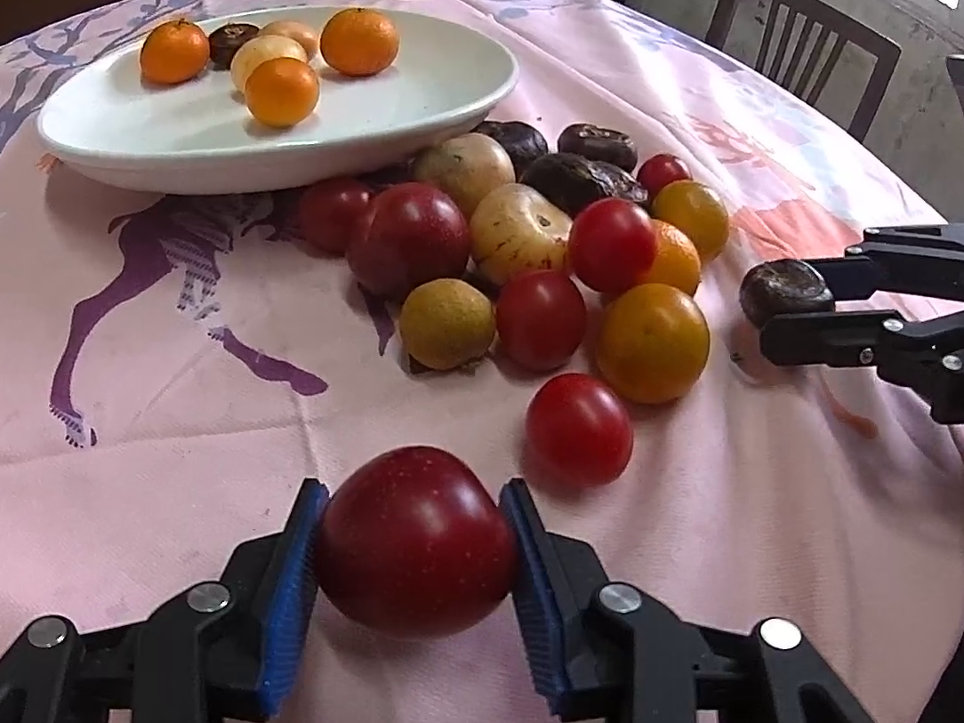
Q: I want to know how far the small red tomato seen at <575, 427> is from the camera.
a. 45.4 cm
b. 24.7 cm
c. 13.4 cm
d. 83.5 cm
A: c
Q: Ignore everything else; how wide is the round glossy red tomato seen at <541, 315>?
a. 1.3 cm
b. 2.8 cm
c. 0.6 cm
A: b
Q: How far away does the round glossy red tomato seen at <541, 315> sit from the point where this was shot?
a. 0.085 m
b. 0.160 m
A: b
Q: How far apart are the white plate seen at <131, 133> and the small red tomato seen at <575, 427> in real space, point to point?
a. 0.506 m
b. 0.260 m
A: b
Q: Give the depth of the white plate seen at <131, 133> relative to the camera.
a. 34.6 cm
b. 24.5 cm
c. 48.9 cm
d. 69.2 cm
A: b
